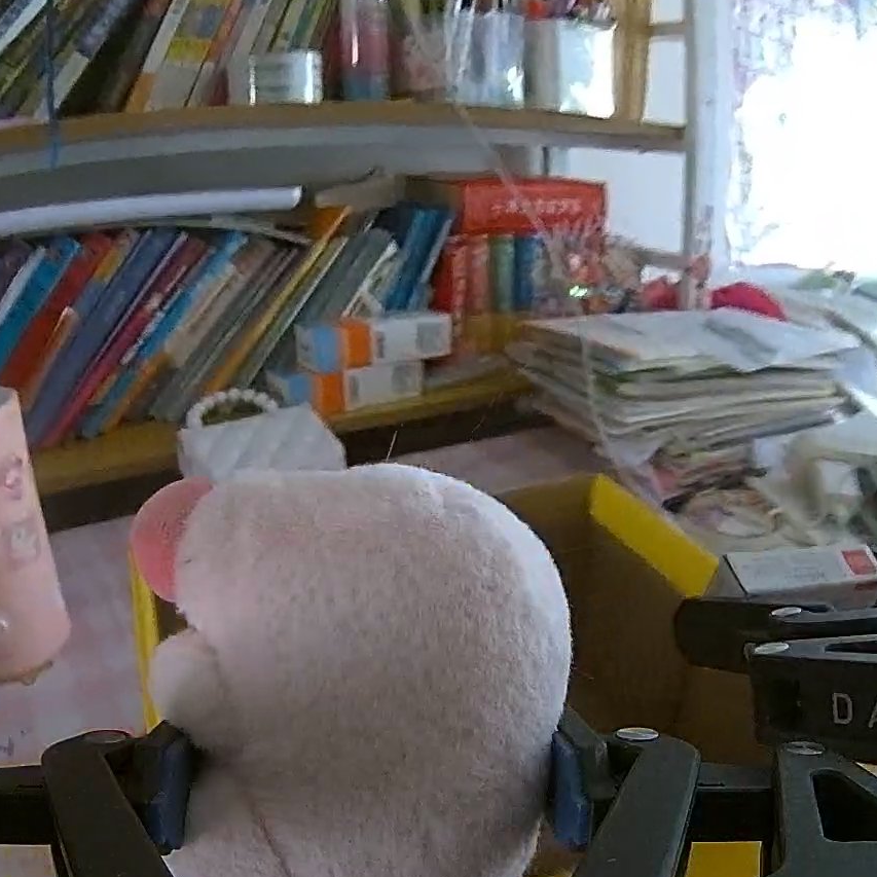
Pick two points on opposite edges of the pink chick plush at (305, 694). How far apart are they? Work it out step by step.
Actual span ≈ 6.4 cm
Edges: (159, 707), (567, 673)
Apparent span = √((567 - 159)² + (707 - 673)²) = 409 px
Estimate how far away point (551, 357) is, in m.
0.725
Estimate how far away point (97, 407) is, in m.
0.677
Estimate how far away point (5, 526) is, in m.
0.401
